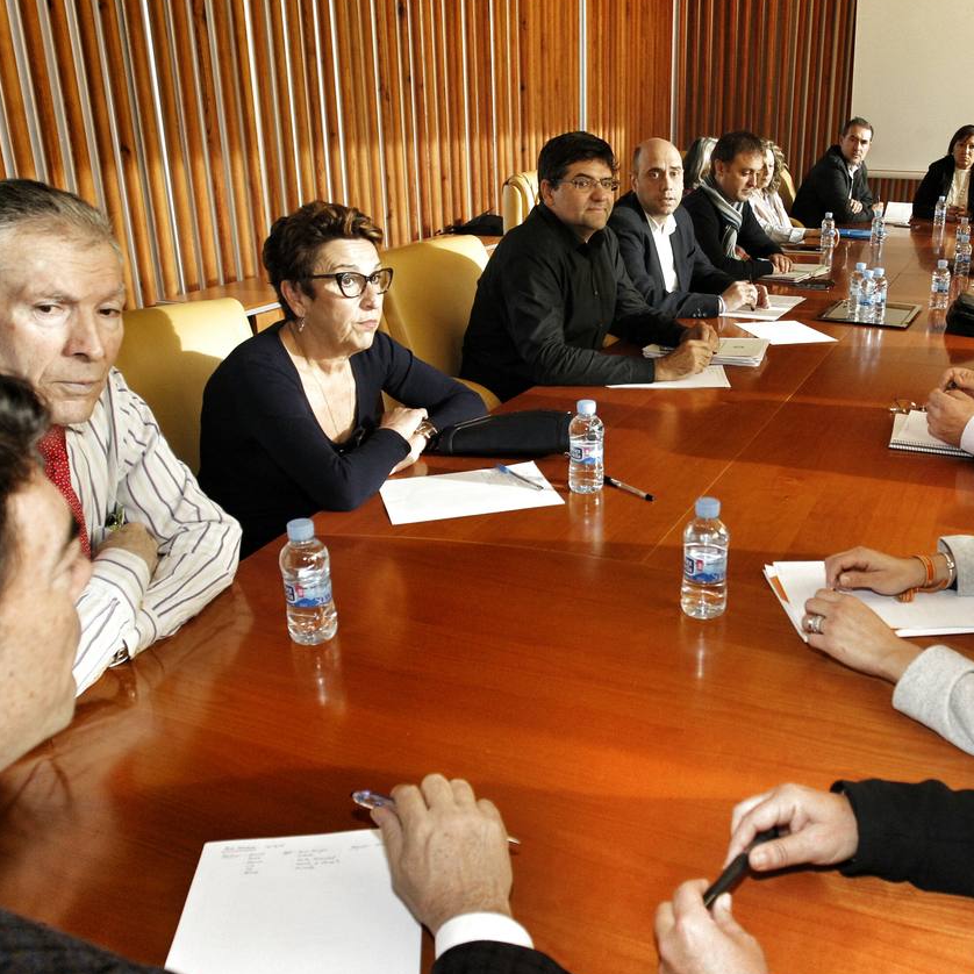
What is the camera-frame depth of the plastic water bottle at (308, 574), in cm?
143.0
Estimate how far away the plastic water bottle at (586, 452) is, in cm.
204.7
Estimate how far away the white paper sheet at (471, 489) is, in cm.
195.1
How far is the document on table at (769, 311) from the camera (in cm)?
377.9
